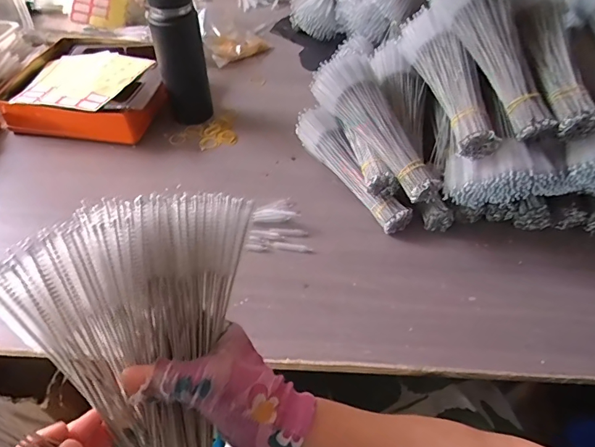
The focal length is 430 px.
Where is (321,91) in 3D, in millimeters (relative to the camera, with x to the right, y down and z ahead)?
(37, -198, 644)

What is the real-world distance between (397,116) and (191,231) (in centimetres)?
42.9

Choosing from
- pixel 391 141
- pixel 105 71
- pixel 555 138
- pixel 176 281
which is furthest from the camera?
pixel 105 71

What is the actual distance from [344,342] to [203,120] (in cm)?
51.1

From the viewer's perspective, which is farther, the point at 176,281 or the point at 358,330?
the point at 358,330

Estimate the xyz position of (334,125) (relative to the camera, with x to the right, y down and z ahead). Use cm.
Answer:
(5.9, -15.6, 67.9)

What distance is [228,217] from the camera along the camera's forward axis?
312 mm

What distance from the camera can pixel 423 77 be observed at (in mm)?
633

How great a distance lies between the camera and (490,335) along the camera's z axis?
531 millimetres

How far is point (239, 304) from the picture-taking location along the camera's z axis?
0.554 m

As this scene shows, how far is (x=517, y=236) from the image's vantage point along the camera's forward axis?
0.627m

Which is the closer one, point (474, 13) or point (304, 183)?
point (474, 13)

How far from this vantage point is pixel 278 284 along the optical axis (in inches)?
22.93

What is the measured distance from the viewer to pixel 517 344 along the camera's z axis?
52.1 centimetres

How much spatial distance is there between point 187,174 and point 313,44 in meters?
0.514

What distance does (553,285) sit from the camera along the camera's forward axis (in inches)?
23.00

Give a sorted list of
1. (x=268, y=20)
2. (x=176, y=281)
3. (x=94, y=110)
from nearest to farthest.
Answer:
(x=176, y=281) < (x=94, y=110) < (x=268, y=20)

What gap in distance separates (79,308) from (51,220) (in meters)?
0.458

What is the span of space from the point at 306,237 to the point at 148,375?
1.220ft

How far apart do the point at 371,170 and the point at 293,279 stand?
0.649ft

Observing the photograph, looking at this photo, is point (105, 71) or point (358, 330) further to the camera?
point (105, 71)

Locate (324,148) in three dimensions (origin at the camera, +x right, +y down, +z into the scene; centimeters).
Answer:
(4.4, -12.0, 68.7)

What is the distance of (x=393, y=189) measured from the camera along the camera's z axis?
60.4cm
